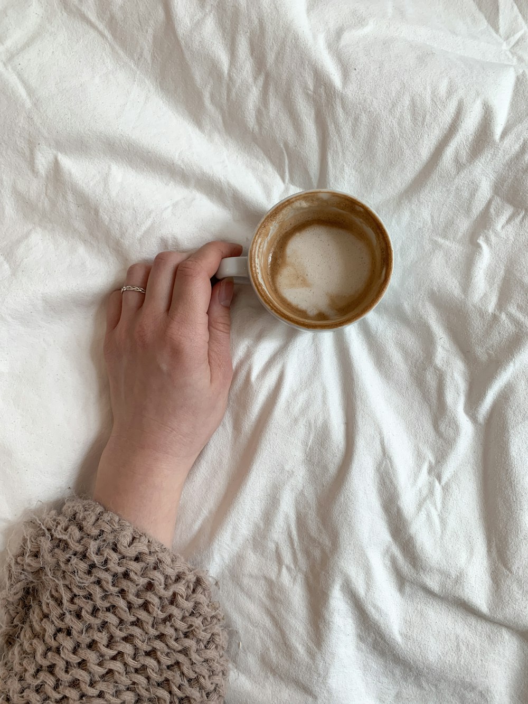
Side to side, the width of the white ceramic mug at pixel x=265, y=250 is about 8.9 centimetres.
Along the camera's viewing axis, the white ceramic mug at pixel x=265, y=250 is 48.4 centimetres out.
